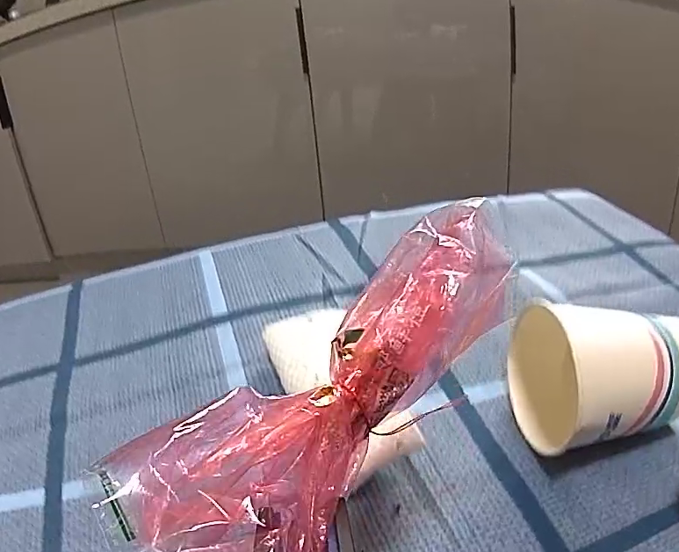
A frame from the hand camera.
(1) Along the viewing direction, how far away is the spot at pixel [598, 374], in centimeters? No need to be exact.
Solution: about 20 centimeters
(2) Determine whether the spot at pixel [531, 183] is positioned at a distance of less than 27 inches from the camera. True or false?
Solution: false
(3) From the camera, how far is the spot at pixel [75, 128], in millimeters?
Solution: about 1232 millimeters
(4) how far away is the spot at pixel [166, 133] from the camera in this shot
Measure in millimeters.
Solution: about 1221 millimeters
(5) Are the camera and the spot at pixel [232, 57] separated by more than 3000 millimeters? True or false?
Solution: false
